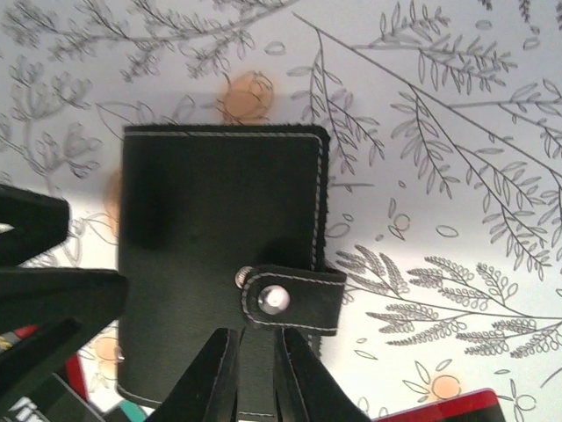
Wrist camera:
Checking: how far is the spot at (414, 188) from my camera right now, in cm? 14.1 cm.
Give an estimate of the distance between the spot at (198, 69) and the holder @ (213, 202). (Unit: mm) 52 mm.
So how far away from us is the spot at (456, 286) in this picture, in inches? 5.7 in.
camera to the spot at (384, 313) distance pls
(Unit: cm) 14.7 cm.
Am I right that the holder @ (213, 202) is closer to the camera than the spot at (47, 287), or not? No.
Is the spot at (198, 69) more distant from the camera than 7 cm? Yes.
